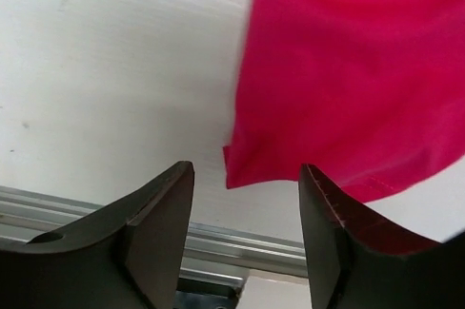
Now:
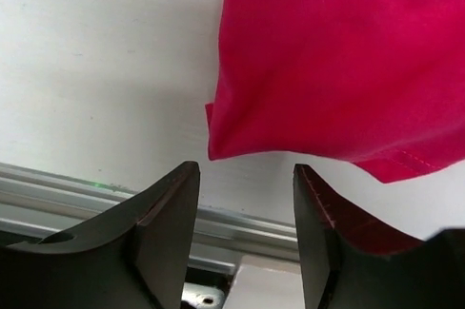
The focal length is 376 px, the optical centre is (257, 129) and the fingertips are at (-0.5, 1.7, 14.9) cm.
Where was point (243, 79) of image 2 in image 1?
[253, 128]
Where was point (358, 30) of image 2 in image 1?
[335, 94]
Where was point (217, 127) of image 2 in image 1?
[233, 164]
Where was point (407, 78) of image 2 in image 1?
[371, 126]
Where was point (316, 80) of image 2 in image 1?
[307, 128]
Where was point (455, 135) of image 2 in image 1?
[408, 165]
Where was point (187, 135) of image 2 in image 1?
[207, 170]
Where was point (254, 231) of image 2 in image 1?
[261, 250]
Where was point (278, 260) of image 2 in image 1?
[284, 274]
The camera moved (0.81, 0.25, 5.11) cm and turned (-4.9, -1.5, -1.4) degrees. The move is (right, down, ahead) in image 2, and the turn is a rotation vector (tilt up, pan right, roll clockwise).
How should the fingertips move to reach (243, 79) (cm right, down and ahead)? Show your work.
In image 1: (253, 128)
Lens distortion: small
Corrected for the turn = (253, 128) rotated by (4.9, 1.5, 1.4) degrees = (263, 96)
Parallax in x = 263 − 243 = 20 px
Pixels from centre = 263 − 257 = 6 px
Depth = (focal length × move right − pixels from centre × move ahead) / parallax = (376 × 0.81 − 6 × 5.11) / 20 = (304.56 − 30.66) / 20 = 273.9 / 20 = 13.7 cm
Right of the camera = (x − centre x) × depth / focal length = (243 − 257) × 13.7 / 376 = -0.5 cm
Down from the camera = (y − centre y) × depth / focal length = (79 − 129) × 13.7 / 376 = -1.8 cm
From the fingertips = (right, down, depth) − fingertips = (-0.5, -1.8, 13.7) − (-0.5, 1.7, 14.9) = (0.0, -3.5, -1.2) cm
If I closed now, would that point be between the fingertips? no
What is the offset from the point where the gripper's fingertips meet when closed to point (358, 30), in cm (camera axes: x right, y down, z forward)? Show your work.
In image 1: (335, 94)
Lens distortion: small
Corrected for the turn = (335, 94) rotated by (4.9, 1.5, 1.4) degrees = (348, 63)
Parallax in y = 63 − 30 = 33 px
Pixels from centre = 63 − 129 = -66 px
Depth = (focal length × move down − pixels from centre × move ahead) / parallax = (376 × 0.25 − (-66) × 5.11) / 33 = (94 − (-337.26)) / 33 = 431.26 / 33 = 13.1 cm
Right of the camera = (x − centre x) × depth / focal length = (358 − 257) × 13.1 / 376 = 3.5 cm
Down from the camera = (y − centre y) × depth / focal length = (30 − 129) × 13.1 / 376 = -3.4 cm
From the fingertips = (right, down, depth) − fingertips = (3.5, -3.4, 13.1) − (-0.5, 1.7, 14.9) = (4.0, -5.1, -1.8) cm
If I closed now, would that point be between the fingertips? no
